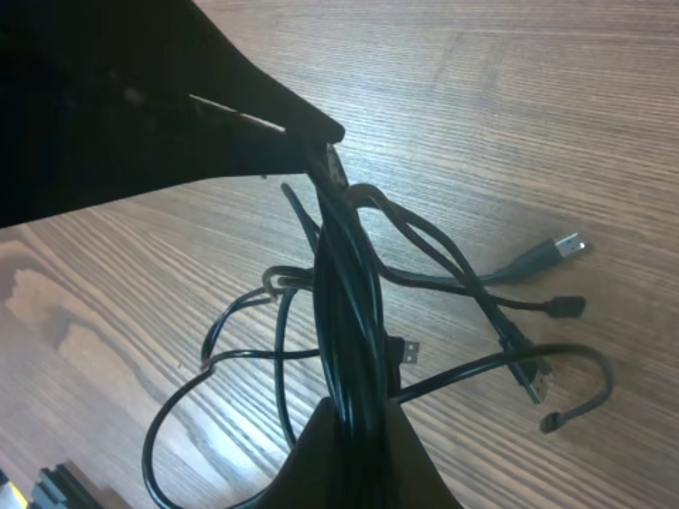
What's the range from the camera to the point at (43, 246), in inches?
20.2 in
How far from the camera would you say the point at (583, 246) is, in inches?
9.7 in
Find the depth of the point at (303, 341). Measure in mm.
328 mm
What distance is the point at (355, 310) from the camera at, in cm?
9.3 cm
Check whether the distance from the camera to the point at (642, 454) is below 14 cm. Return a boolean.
False
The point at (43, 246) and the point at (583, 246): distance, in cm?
53.1 cm
